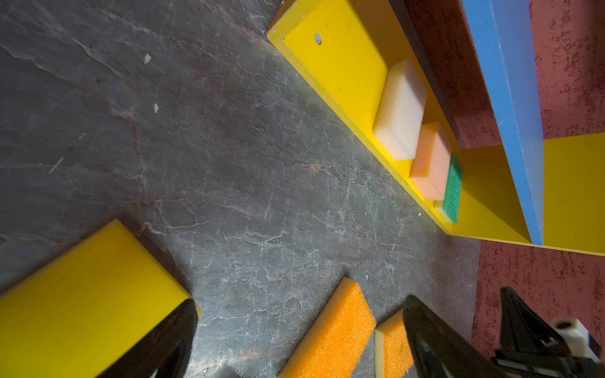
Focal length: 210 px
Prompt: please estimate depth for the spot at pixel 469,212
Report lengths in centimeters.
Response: 44.2 centimeters

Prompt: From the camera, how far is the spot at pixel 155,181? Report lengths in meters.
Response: 0.139 meters

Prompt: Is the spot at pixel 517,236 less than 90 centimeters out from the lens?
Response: yes

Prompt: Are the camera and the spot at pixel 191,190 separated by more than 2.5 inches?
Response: yes

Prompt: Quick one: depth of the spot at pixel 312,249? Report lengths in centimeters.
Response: 22.6 centimeters

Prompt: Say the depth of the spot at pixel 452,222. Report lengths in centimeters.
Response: 41.5 centimeters

